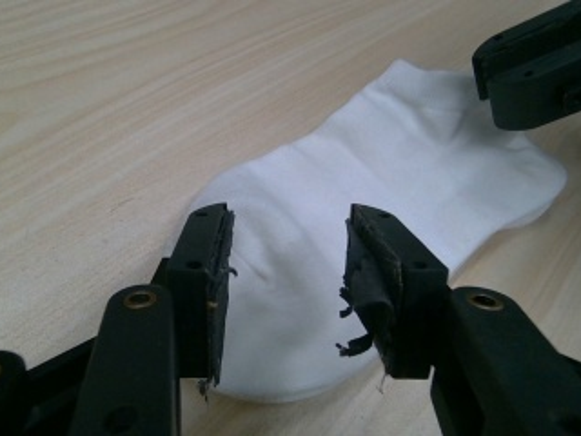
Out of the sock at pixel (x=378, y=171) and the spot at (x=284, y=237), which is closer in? That's the spot at (x=284, y=237).
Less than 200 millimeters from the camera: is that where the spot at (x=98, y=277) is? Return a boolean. true
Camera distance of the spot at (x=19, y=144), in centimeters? Depth: 14.0 centimeters.
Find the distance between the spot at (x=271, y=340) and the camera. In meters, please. 0.114 meters, roughly.
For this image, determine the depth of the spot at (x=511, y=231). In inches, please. I'd say 7.2 inches.
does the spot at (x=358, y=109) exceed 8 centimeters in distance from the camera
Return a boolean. true
